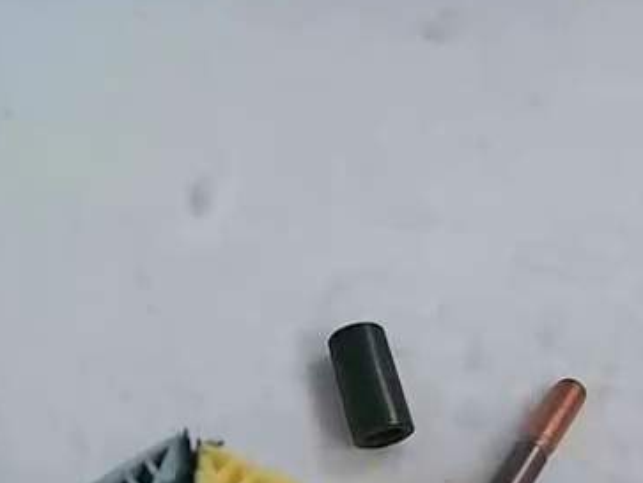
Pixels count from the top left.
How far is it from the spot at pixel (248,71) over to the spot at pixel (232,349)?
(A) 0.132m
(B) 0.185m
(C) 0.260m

(A)

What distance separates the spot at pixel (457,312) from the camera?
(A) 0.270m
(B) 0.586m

(A)

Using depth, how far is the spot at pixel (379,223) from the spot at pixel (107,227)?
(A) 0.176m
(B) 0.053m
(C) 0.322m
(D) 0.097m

(D)

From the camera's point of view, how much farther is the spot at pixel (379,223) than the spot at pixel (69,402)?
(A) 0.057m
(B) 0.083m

(A)

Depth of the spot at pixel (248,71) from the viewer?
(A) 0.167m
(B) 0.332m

(B)

